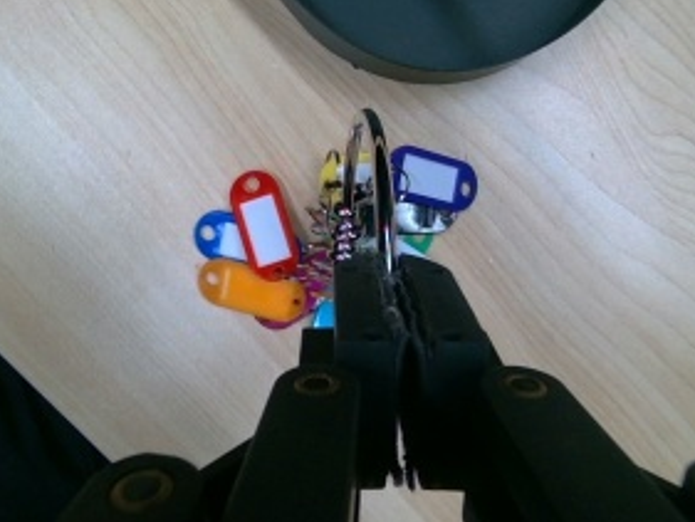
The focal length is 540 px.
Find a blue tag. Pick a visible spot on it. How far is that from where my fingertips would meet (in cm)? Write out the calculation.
Where the fingertips would meet: pixel (385, 313), depth: about 11.2 cm
Blue tag: pixel (436, 181), depth: about 22.9 cm
Forward = object depth - fingertip depth = 22.9 - 11.2 = 11.7 cm
Right of the fingertips: about 3.1 cm
Down from the fingertips: about -4.9 cm
Straight-line distance = sqrt(forward^2 + right^2 + down^2) = sqrt(11.7^2 + 3.1^2 + (-4.9)^2) = 13.1 cm
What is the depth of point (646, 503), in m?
0.052
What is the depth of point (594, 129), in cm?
23.2
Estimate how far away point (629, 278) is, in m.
0.245
